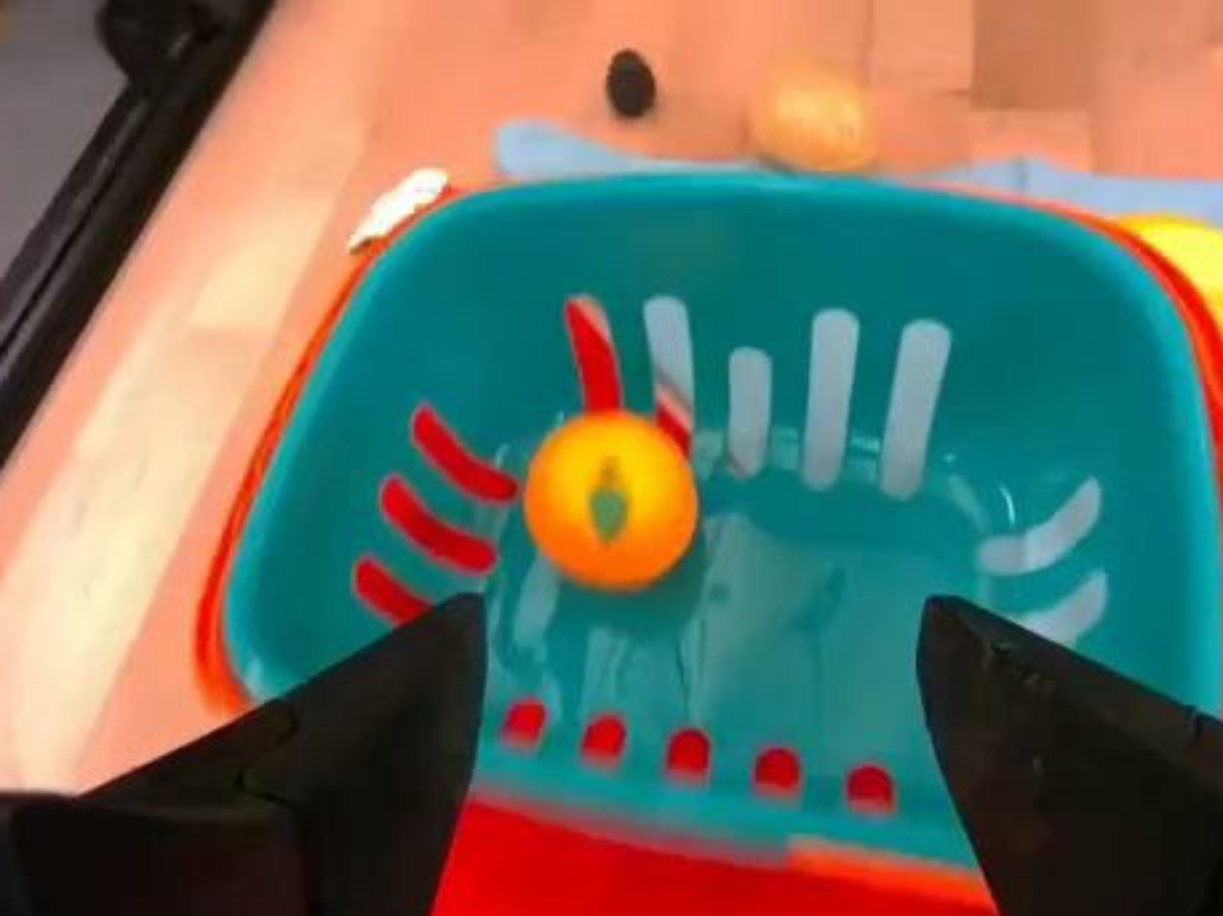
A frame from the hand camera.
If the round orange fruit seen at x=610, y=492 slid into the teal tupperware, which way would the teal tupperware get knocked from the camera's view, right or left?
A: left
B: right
B
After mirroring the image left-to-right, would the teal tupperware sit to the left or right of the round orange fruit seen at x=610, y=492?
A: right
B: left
B
